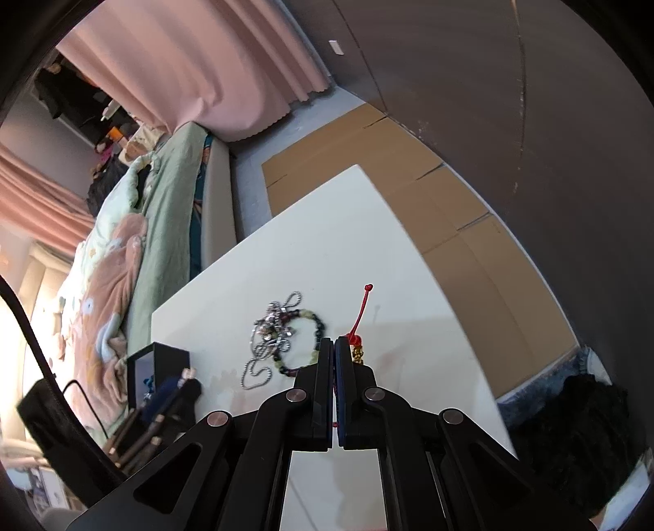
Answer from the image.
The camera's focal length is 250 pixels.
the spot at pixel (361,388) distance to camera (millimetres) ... 84
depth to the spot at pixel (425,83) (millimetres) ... 499
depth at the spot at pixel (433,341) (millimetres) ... 174
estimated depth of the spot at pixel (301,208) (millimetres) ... 294
